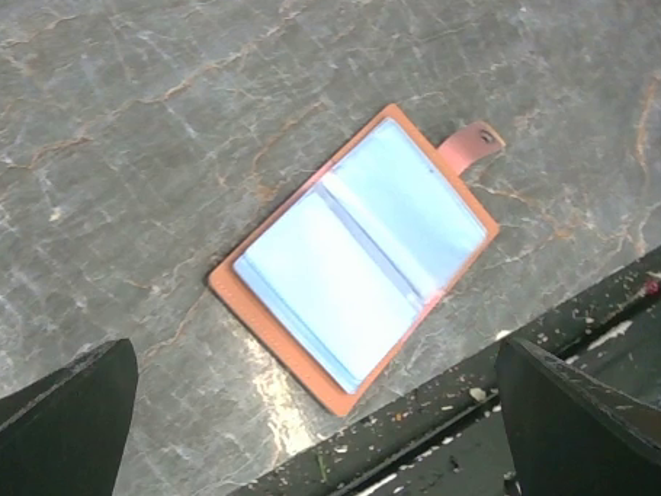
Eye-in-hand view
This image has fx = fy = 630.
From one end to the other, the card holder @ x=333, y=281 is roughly 0.177 metres.
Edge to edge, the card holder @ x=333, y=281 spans 0.101 metres.
